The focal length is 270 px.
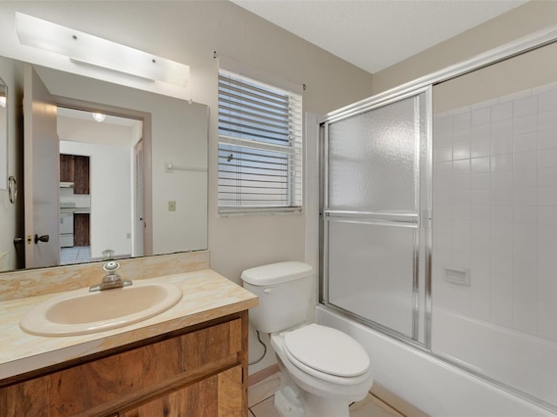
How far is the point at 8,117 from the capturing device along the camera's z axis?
1.07 meters

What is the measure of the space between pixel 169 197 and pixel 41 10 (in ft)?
3.02

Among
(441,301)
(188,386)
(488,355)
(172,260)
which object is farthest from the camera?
(441,301)

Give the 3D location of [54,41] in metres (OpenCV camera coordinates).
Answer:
(-0.94, -0.70, 1.15)

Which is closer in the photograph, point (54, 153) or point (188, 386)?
point (188, 386)

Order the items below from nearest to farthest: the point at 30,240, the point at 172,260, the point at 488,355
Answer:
1. the point at 30,240
2. the point at 172,260
3. the point at 488,355

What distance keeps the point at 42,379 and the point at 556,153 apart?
2577 millimetres

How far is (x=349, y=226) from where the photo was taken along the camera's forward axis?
189 cm

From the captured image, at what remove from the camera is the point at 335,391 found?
1128 mm

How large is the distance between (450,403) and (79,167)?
2.10m

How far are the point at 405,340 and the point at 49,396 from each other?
1610 millimetres

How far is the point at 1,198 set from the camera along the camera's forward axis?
41.6 inches

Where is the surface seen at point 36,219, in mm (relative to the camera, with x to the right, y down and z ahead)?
(-995, 46, 1129)

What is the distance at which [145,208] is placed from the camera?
137 centimetres

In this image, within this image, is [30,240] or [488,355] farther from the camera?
[488,355]

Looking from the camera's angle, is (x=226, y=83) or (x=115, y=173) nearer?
(x=115, y=173)

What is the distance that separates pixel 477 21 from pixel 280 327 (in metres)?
2.38

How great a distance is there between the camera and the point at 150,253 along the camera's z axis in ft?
4.46

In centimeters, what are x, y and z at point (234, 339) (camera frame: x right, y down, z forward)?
(-16, 50, 102)

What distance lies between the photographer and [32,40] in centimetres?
112

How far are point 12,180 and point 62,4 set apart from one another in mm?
788

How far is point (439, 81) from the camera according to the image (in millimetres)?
1356

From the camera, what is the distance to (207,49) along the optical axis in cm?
154
